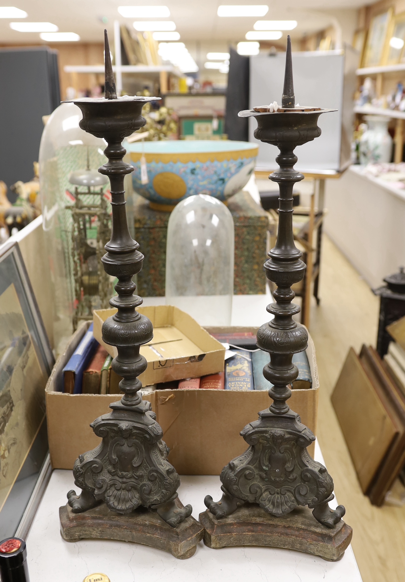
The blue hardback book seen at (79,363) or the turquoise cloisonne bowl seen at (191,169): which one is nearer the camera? The blue hardback book.
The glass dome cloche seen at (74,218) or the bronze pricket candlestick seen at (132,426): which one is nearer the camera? The bronze pricket candlestick.
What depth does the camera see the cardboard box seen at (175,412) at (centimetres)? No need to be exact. 138 centimetres.
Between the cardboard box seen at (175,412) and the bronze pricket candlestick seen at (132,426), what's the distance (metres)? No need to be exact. 0.14 metres.
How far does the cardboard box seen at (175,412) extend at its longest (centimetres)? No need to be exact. 46 centimetres.
